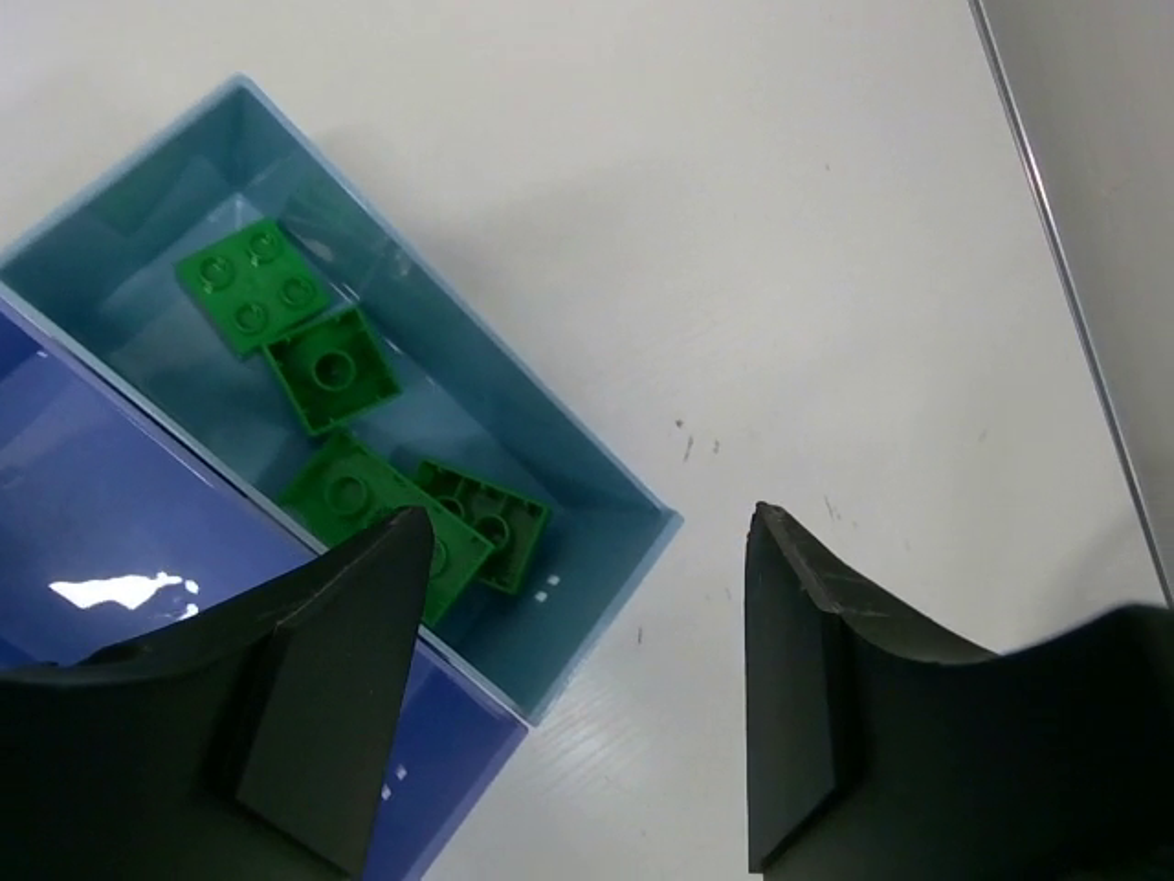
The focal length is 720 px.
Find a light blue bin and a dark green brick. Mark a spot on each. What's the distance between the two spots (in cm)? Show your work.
Light blue bin: at (92, 274), depth ≈ 19.0 cm
Dark green brick: at (250, 283), depth ≈ 21.5 cm
Difference in the image plane ≈ 3.1 cm
Depth difference = 21.5 − 19.0 = 2.5 cm
Straight-line distance = √(difference in the image plane² + depth difference²) = √(3.1² + 2.5²) = 4.0 cm
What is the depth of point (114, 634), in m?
0.213
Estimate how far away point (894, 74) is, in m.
0.377
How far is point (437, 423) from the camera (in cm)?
25.7
